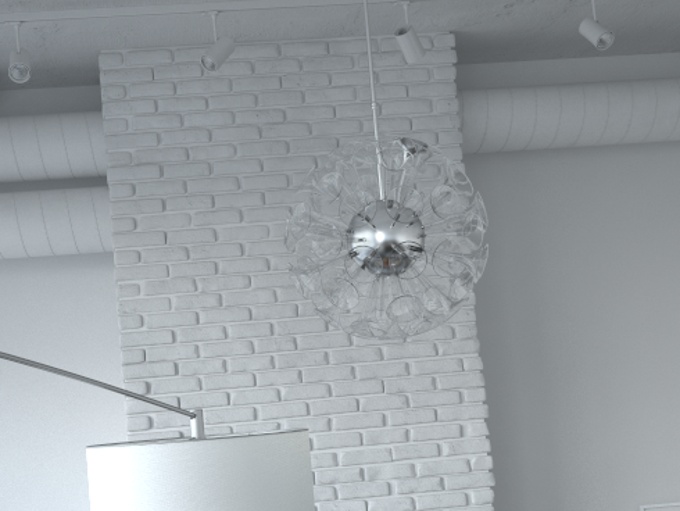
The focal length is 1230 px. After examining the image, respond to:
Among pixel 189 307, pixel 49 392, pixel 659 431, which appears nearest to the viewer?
pixel 189 307

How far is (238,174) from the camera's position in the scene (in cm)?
569

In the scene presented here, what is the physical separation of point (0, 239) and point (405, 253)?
2994 mm

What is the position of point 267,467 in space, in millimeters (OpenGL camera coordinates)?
(-130, -379, -2181)

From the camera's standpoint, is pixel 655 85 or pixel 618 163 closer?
pixel 655 85

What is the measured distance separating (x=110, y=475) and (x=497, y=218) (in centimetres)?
448

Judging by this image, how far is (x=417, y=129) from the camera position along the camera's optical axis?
5835 millimetres

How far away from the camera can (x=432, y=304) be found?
351cm

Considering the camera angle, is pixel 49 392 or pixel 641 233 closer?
pixel 49 392

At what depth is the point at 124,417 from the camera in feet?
19.8

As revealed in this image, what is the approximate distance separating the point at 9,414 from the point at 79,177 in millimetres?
1228

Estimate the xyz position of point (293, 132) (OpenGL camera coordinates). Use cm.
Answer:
(-22, 56, -574)

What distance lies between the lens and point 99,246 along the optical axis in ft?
18.8

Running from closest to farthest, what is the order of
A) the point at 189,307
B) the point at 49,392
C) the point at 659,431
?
the point at 189,307
the point at 49,392
the point at 659,431

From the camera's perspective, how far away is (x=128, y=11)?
16.3ft

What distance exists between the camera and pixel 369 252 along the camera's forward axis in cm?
312

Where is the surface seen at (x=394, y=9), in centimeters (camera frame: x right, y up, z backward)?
(24, 108, -552)

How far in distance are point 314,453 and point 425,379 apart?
2.02 ft

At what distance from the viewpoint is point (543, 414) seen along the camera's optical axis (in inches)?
250

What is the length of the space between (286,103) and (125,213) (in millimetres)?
904

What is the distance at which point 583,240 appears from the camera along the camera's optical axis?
6508 mm

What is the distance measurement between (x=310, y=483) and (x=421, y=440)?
3407 mm

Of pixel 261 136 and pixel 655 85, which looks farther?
pixel 655 85
